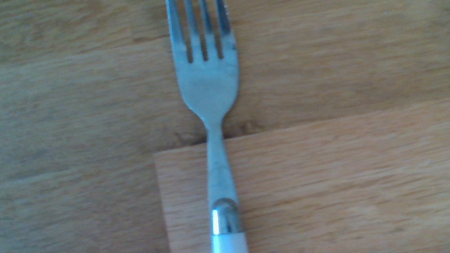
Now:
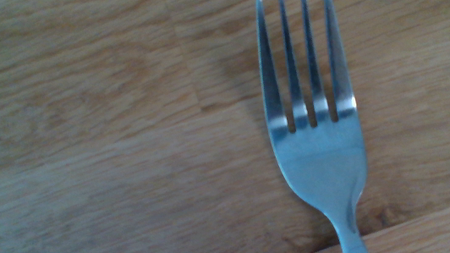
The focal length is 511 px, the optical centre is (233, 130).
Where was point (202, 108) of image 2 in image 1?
[134, 39]
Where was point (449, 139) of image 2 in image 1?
[299, 80]
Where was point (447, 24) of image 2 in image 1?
[314, 0]
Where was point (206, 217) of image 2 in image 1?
[126, 112]
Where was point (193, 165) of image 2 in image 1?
[122, 77]
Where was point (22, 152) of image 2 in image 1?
[13, 55]
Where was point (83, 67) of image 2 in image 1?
[60, 3]
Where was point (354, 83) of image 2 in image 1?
[240, 35]
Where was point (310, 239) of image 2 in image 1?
[192, 136]
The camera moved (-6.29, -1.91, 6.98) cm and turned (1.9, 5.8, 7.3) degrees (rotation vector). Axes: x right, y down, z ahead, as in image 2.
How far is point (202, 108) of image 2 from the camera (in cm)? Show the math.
In image 1: (134, 39)
Lens distortion: small
Corrected for the turn = (134, 39) rotated by (-1.9, -5.8, -7.3) degrees = (70, 71)
Shift in x = 70 - 202 = -132 px
Pixels from centre = 70 - 233 = -163 px
Depth = (focal length · move right - pixels from centre · move ahead) / shift = (511 · (-6.29) - (-163) · 6.98) / (-132) = (-3214.19 - (-1137.74)) / (-132) = -2076.45 / (-132) = 15.7 cm
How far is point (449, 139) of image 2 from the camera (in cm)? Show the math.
In image 1: (299, 80)
Lens distortion: small
Corrected for the turn = (299, 80) rotated by (-1.9, -5.8, -7.3) degrees = (241, 93)
Shift in x = 241 - 449 = -208 px
Pixels from centre = 241 - 233 = 8 px
Depth = (focal length · move right - pixels from centre · move ahead) / shift = (511 · (-6.29) - 8 · 6.98) / (-208) = (-3214.19 - 55.84) / (-208) = -3270.03 / (-208) = 15.7 cm
